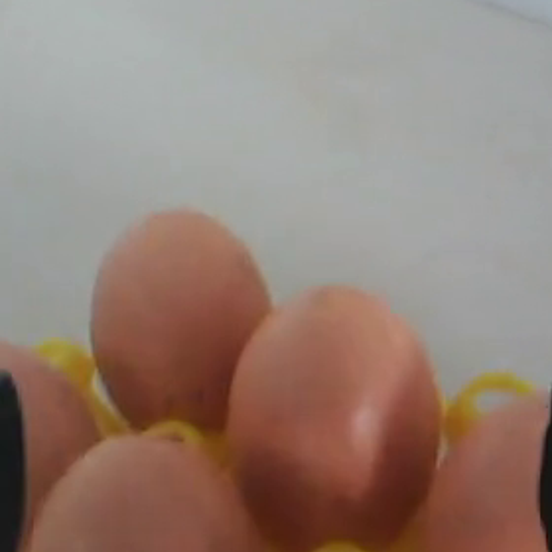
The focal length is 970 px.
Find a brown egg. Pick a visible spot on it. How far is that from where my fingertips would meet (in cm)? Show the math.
Where the fingertips would meet: at (287, 434), depth ≈ 12.0 cm
Brown egg: at (332, 430), depth ≈ 17.5 cm
Ahead = object depth − fingertip depth = 17.5 − 12.0 = 5.5 cm
Right of the fingertips ≈ 0.8 cm
Down from the fingertips ≈ 1.4 cm
Straight-line distance = √(ahead² + right² + down²) = √(5.5² + 0.8² + 1.4²) = 5.7 cm
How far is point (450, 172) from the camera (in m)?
0.342
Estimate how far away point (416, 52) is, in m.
0.415
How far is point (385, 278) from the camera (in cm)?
30.2
